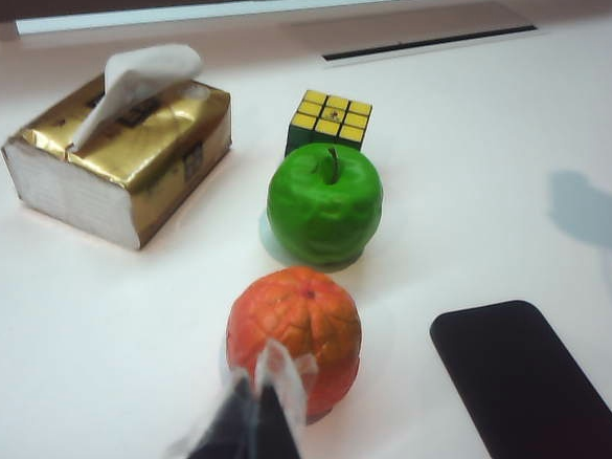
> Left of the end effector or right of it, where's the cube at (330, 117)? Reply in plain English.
With the gripper as reference, the cube at (330, 117) sits to the right.
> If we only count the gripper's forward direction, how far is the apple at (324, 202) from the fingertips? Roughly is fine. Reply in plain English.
Measured along the approach axis, the fingertips are short of the apple at (324, 202) by 19 cm.
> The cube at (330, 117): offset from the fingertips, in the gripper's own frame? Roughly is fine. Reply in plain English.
The hand-frame displacement from the fingertips to the cube at (330, 117) is 3 cm to the right, 4 cm down and 29 cm forward.
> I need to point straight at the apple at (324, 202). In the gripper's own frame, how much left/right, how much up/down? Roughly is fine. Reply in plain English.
The in-plane displacement from the gripper axis to the apple at (324, 202) amounts to 2 cm to the right and 6 cm down.
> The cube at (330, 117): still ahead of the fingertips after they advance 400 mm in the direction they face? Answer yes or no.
No
